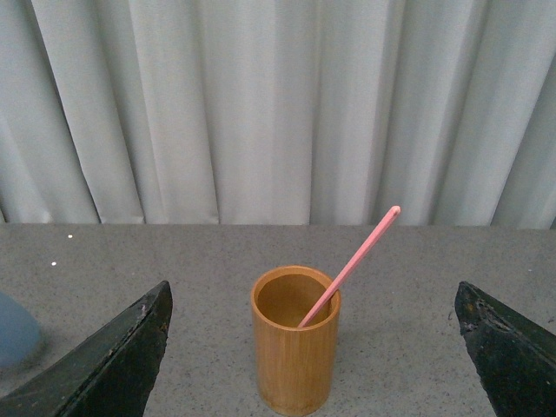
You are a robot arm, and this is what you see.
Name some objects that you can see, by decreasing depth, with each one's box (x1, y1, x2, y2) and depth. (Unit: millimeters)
1. gray curtain: [0, 0, 556, 228]; 539 mm
2. pink straw: [298, 206, 400, 328]; 280 mm

